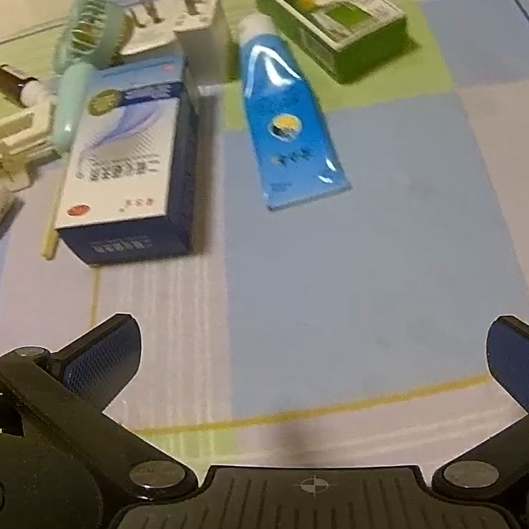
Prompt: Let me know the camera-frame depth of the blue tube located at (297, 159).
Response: Maybe 0.302 metres.

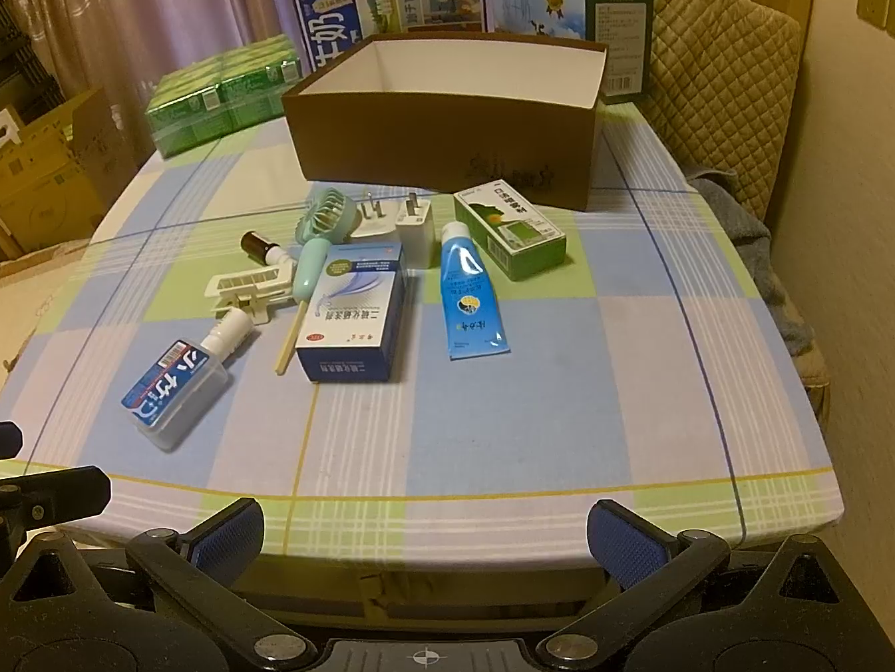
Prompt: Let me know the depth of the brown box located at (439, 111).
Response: Maybe 0.434 metres.

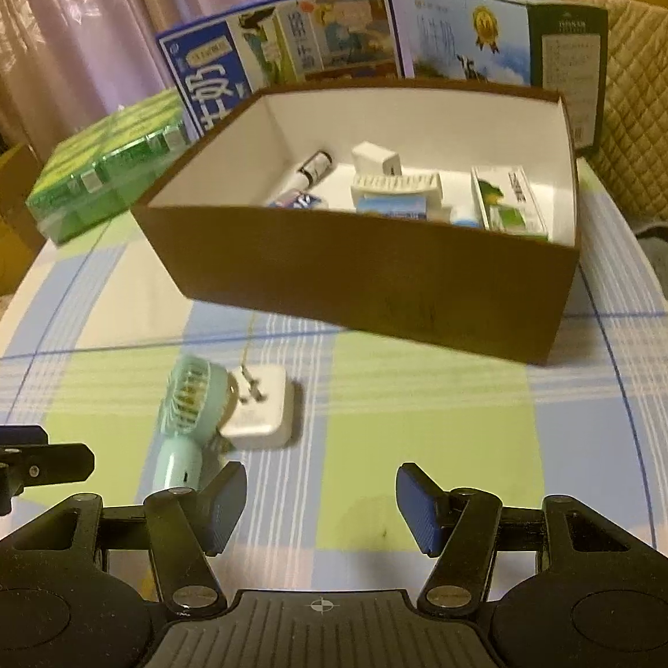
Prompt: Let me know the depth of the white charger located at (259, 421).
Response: Maybe 0.291 metres.

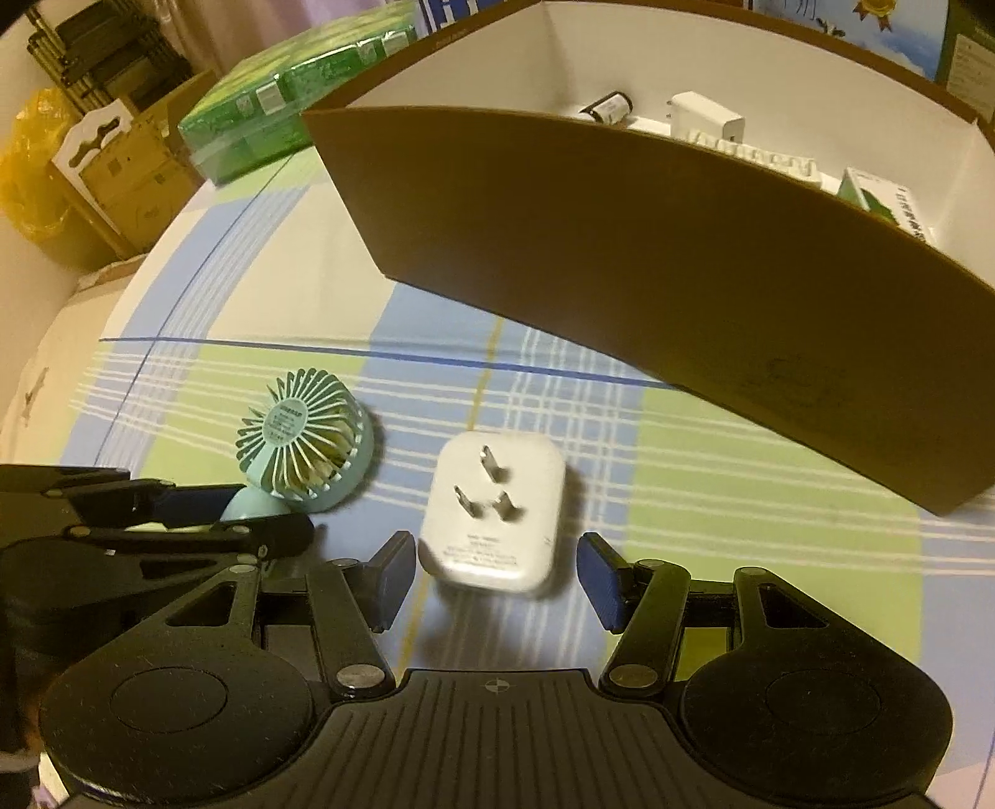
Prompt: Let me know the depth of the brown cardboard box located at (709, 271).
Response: Maybe 0.134 metres.

